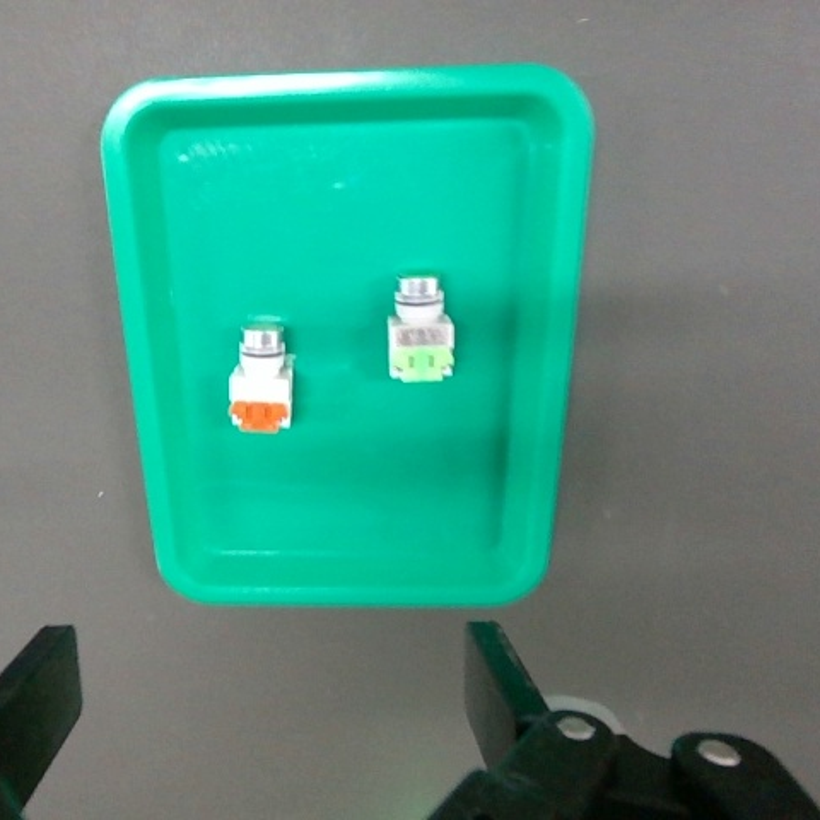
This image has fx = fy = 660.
In the wrist cam view, is the green tray located at [274, 197] up or down from where the gripper points, and by how much?
Options: 17.2 cm down | 17.2 cm up
Answer:
17.2 cm up
how far left or right do the fingers have to go to be in line with the green tray located at [274, 197]
Answer:
1.5 cm left
how far in front of the tool tip is the green tray located at [274, 197], along the approach
Options: 11.3 cm | 24.2 cm | 5.2 cm
Answer:
24.2 cm
